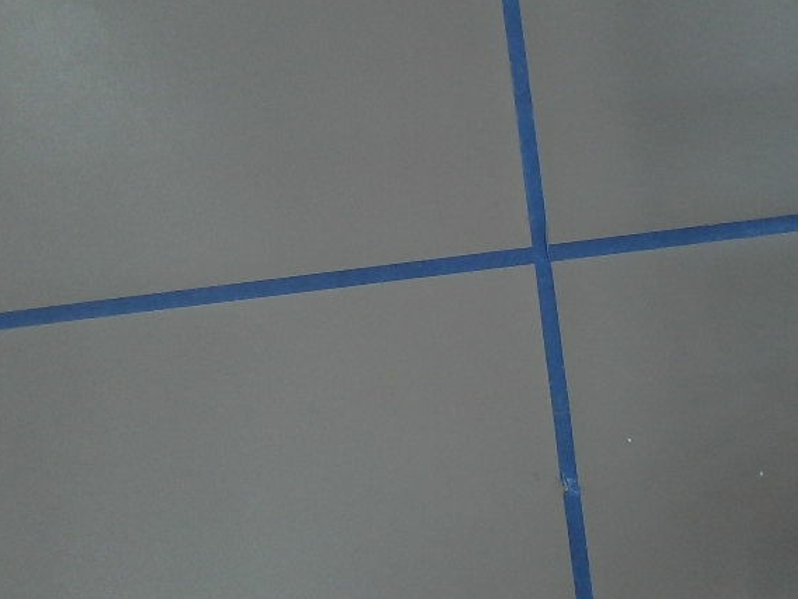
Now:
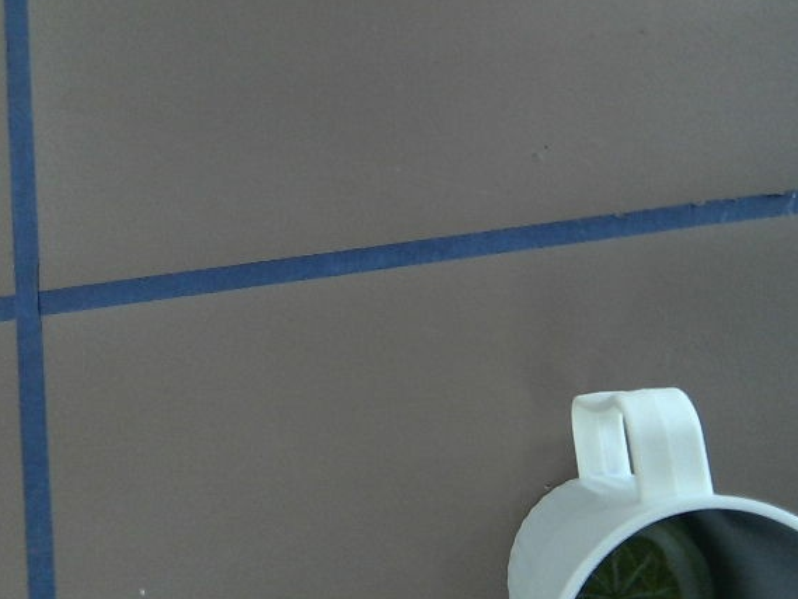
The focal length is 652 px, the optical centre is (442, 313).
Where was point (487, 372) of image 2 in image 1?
out of view
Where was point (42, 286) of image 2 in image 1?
[551, 241]
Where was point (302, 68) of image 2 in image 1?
[724, 86]
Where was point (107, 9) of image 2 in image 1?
[582, 39]
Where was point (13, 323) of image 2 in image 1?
[533, 265]
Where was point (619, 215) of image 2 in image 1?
out of view
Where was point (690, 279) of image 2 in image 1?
out of view
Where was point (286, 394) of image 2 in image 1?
[718, 316]
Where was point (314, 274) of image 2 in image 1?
[735, 235]
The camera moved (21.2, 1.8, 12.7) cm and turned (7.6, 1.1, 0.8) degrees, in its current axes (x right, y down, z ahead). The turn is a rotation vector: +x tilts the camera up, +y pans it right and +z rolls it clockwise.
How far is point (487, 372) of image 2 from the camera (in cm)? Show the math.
Match in image 1: out of view, so can't triangulate
Depth ≈ 25.1 cm
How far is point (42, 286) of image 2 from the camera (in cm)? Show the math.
Match in image 1: (551, 241)
Lens distortion: small
With the camera's turn undone = (551, 241) rotated by (-7.6, -1.1, -0.8) degrees = (537, 326)
Parallax in x = 537 - 42 = 495 px
Pixels from centre = 537 - 442 = 95 px
Depth = (focal length × move right - pixels from centre × move ahead) / parallax = (652 × 21.2 - 95 × 12.7) / 495 = (13822.4 - 1206.5) / 495 = 12615.9 / 495 = 25.5 cm
